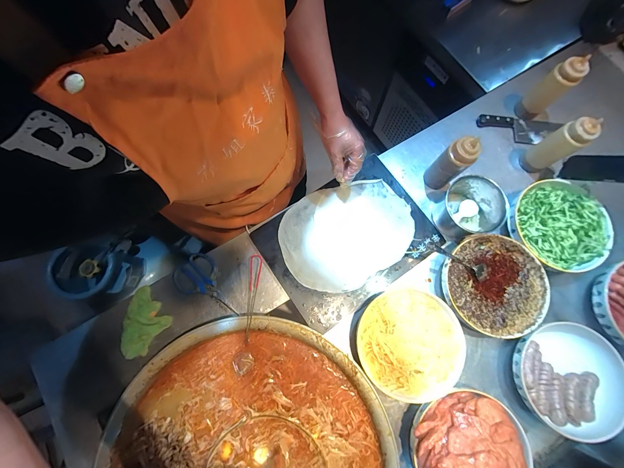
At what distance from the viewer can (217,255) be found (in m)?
0.66

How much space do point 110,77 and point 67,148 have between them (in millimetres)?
62

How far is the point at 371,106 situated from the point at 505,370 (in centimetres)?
121.3

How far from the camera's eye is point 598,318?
613 millimetres

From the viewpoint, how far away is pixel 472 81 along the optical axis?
812 mm

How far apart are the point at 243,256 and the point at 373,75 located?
1.09 meters

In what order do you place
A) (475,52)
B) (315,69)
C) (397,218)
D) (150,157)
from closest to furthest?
1. (150,157)
2. (315,69)
3. (397,218)
4. (475,52)

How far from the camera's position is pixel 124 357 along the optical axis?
0.59m

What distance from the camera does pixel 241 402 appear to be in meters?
0.56

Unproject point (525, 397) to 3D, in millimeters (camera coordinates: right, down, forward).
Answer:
(441, 337, 549)

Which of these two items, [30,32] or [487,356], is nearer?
[30,32]

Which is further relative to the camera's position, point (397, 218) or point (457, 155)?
point (397, 218)

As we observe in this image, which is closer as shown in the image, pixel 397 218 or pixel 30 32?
pixel 30 32

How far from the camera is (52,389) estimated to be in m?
0.59

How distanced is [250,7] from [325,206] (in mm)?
466

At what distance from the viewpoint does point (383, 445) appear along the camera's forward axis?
1.740 ft

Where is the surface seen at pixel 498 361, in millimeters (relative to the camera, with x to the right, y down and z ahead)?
(439, 300, 624)

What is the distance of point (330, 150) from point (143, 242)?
2.608 feet

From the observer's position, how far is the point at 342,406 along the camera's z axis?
557 mm

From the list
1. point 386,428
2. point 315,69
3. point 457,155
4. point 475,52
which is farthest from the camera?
point 475,52

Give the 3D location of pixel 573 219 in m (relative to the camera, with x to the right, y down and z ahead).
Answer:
(0.651, -0.035, 0.661)

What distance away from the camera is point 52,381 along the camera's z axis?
0.60 m

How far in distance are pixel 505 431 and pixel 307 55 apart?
2.546ft
